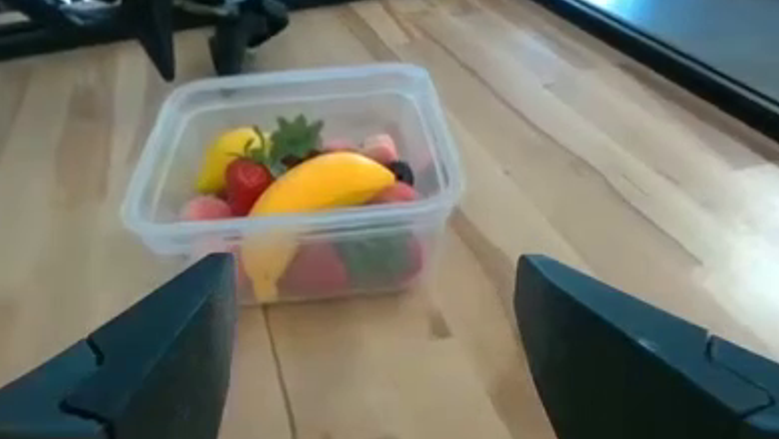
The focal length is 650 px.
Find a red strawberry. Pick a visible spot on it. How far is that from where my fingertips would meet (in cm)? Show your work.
Where the fingertips would meet: pixel (395, 285), depth ≈ 10.9 cm
Red strawberry: pixel (247, 175), depth ≈ 37.5 cm
Ahead = object depth - fingertip depth = 37.5 - 10.9 = 26.6 cm
Right of the fingertips ≈ -5.9 cm
Down from the fingertips ≈ -1.8 cm
Total distance = √(ahead² + right² + down²) = √(26.6² + (-5.9)² + (-1.8)²) = 27.3 cm
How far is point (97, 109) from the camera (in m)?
0.582
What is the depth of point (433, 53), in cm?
62.3
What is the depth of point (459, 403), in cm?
28.1
